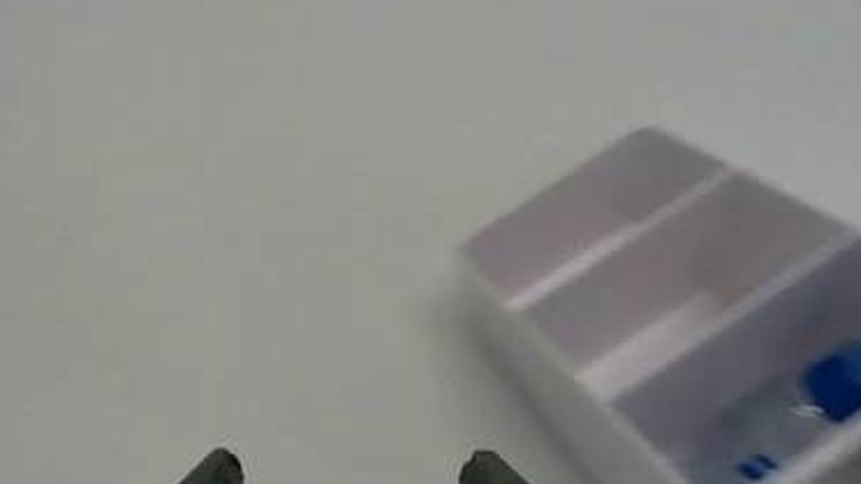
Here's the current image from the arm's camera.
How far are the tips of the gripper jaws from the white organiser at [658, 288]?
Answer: It's 236 mm.
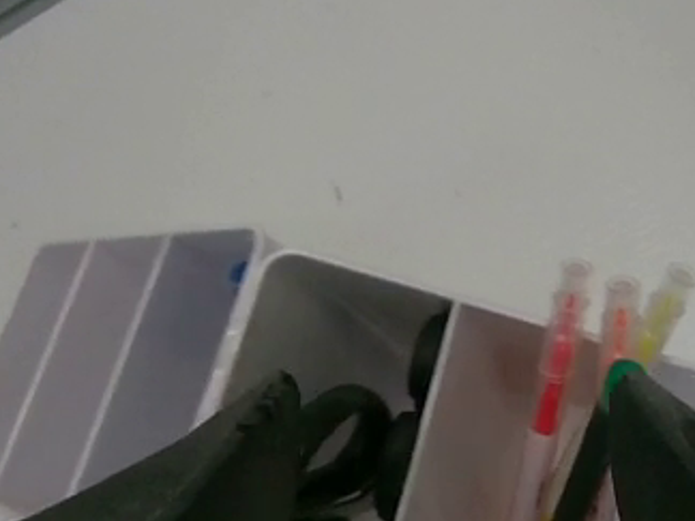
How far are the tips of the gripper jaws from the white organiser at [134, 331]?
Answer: It's 140 mm.
